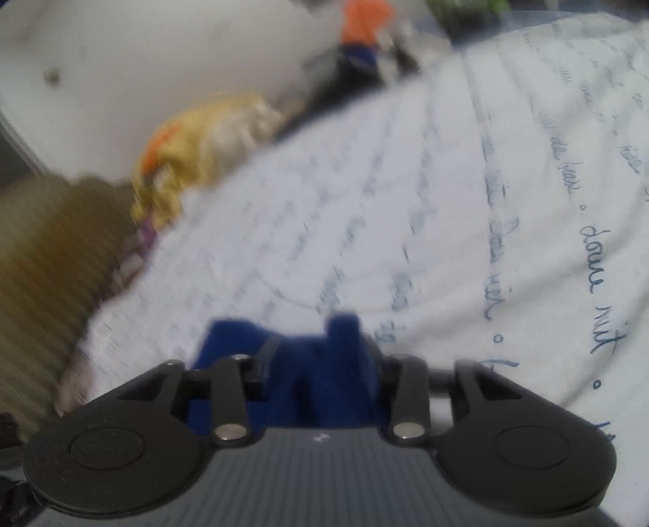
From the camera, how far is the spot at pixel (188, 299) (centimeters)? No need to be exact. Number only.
41
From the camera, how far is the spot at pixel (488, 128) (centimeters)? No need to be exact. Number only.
25
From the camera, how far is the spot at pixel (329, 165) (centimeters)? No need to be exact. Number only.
41
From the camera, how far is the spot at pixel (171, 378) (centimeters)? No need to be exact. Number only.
7
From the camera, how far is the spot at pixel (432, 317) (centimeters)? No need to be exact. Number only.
17
